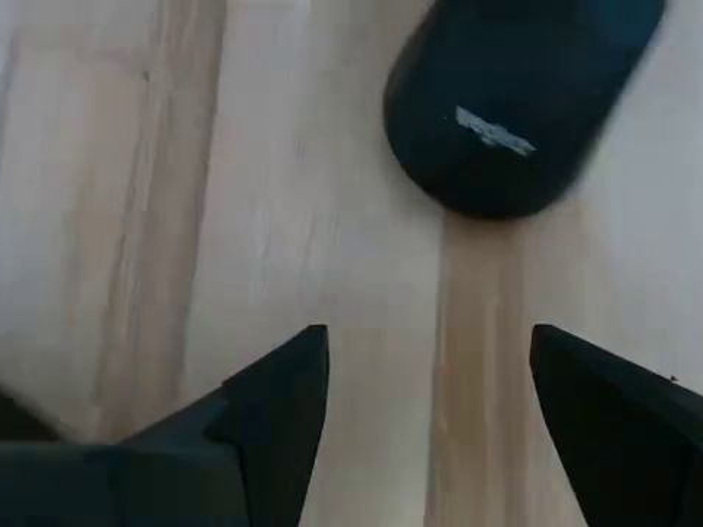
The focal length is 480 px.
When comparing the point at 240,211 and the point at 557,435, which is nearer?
the point at 557,435

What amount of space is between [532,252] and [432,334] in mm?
40

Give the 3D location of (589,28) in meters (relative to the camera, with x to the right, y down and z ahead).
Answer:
(0.064, -0.063, 0.122)

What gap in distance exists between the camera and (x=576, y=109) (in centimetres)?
12.2

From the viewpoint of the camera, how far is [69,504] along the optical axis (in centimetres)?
3.8

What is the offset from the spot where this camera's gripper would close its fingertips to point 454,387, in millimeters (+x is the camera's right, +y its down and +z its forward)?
(10, 15, 25)

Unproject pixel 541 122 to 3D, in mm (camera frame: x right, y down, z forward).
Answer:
(50, -37, 121)

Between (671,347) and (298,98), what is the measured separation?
0.452 feet

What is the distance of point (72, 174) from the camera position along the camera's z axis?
0.14 m

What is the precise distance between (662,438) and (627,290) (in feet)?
0.30

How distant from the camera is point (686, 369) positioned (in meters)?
0.14

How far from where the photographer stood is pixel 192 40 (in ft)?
0.47

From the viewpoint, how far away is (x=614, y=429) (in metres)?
0.07

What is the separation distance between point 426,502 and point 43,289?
0.12m

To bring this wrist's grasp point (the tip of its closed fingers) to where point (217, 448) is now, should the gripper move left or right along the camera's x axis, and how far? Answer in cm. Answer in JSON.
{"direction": "left", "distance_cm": 3.5}

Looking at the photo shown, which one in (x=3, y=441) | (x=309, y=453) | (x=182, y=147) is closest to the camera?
(x=309, y=453)

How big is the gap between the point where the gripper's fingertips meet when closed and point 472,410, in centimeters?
3.6

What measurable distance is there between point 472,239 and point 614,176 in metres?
0.05

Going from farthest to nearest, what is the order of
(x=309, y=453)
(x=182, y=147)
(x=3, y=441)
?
(x=182, y=147)
(x=3, y=441)
(x=309, y=453)

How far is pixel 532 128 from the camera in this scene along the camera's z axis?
122mm

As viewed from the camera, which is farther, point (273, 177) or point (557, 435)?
point (273, 177)

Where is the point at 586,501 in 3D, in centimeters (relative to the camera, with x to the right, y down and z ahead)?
(4.2, 4.3, 8.0)

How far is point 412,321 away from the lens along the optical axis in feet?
0.44

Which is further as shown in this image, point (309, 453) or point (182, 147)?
point (182, 147)

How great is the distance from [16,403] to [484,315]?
126 millimetres

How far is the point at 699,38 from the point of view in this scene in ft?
0.51

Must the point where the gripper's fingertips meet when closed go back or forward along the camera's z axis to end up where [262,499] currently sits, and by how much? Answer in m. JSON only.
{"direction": "back", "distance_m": 0.041}
